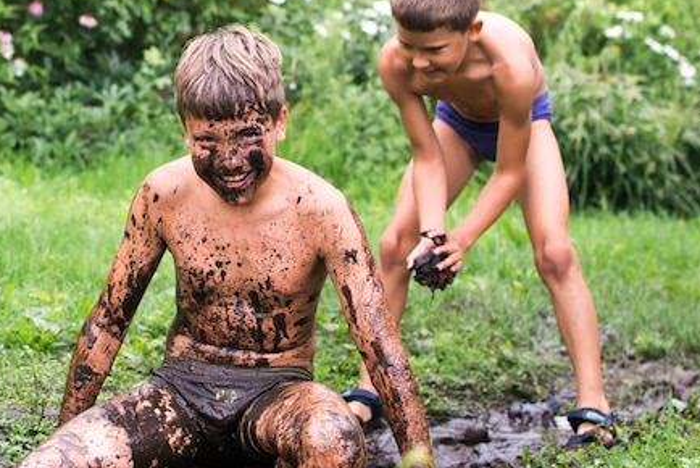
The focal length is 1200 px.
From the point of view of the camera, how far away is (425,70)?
12.4ft

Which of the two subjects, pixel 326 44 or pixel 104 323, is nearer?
pixel 104 323

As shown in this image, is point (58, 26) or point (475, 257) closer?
point (475, 257)

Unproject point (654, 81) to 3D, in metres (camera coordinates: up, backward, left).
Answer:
(1.07, -8.45, -2.14)

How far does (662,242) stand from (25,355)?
3807 mm

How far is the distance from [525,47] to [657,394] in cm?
152

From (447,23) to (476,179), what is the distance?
13.9 ft

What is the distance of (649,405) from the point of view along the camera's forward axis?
444 cm

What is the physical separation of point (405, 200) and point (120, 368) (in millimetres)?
1151

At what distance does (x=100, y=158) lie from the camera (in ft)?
24.7

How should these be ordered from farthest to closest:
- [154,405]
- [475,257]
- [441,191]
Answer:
1. [475,257]
2. [441,191]
3. [154,405]

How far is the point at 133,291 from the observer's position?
3.20 m

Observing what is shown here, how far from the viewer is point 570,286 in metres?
4.09

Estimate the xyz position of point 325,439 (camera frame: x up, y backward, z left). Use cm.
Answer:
(-48, -278, 6)

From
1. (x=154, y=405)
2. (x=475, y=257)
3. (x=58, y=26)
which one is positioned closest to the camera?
(x=154, y=405)

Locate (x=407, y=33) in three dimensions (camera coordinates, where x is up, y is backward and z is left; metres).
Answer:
(0.62, -3.68, -0.18)

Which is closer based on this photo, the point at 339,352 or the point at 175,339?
the point at 175,339

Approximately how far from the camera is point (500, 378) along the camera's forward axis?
462 cm

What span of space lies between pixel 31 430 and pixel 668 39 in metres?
6.39

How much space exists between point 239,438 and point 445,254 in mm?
919

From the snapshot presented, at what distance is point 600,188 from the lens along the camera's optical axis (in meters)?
7.63

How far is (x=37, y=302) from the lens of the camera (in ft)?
15.2

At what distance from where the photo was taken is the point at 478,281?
18.5ft
